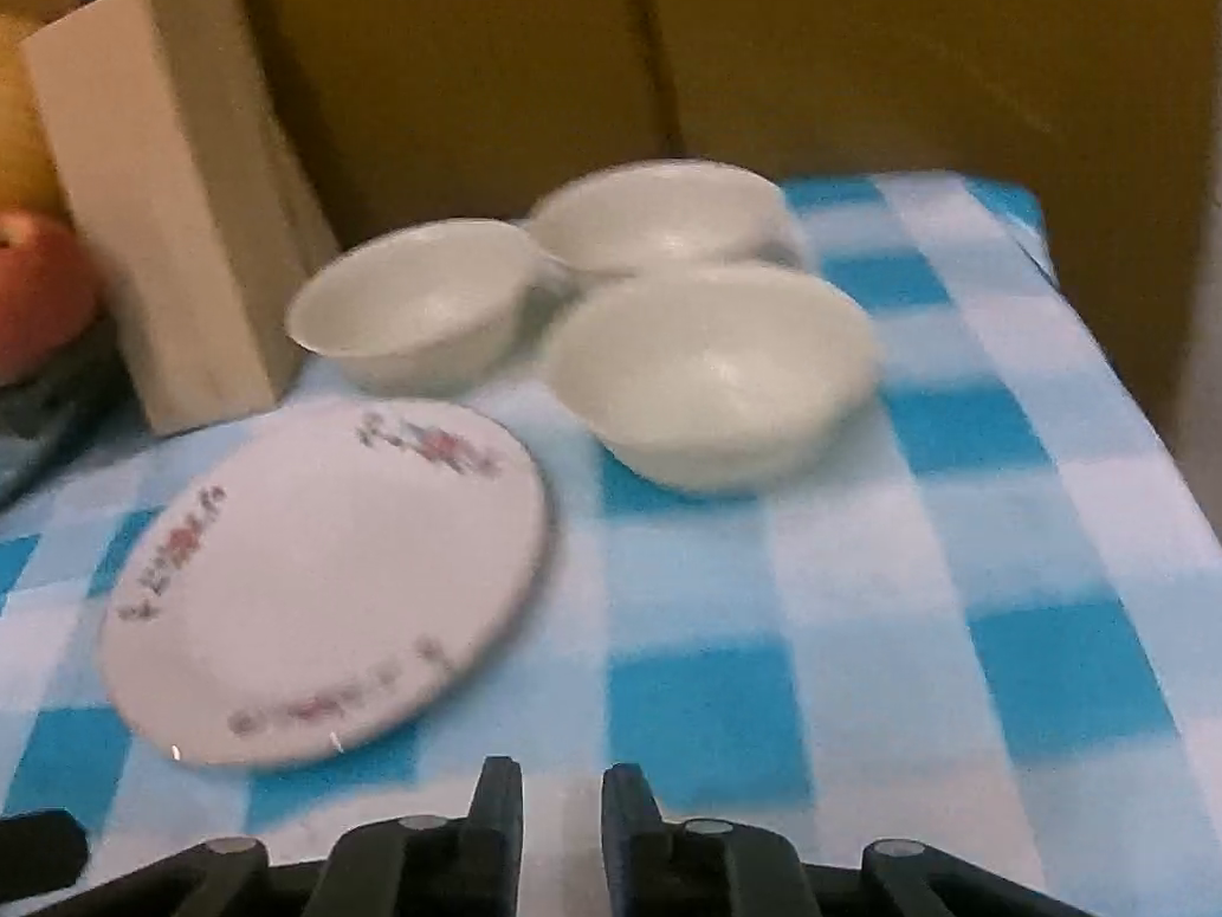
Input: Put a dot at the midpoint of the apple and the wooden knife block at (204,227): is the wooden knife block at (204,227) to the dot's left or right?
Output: right
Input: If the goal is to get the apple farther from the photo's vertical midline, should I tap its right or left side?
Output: right
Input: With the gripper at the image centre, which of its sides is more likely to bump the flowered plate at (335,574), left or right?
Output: left
